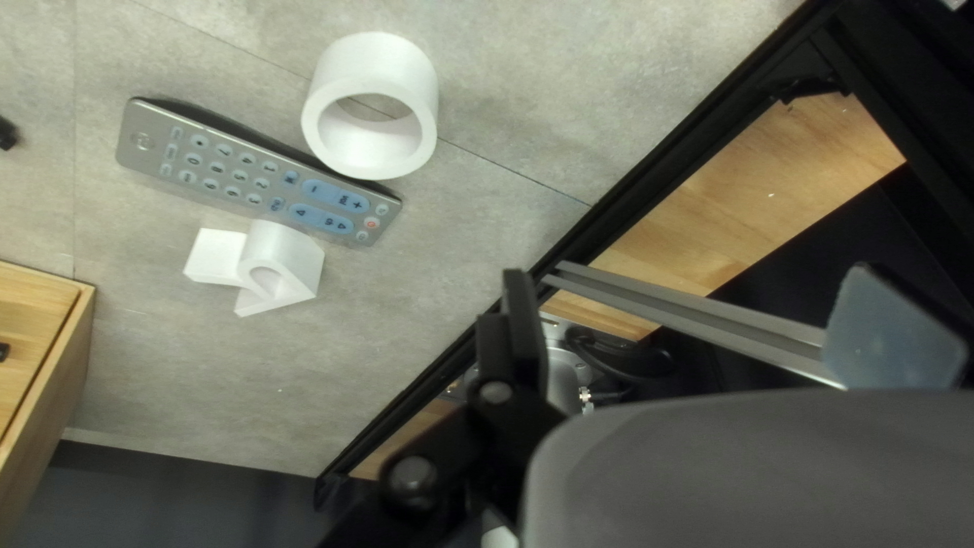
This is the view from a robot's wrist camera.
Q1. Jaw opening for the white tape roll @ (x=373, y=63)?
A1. In reality, the white tape roll @ (x=373, y=63) is 6.2 cm wide.

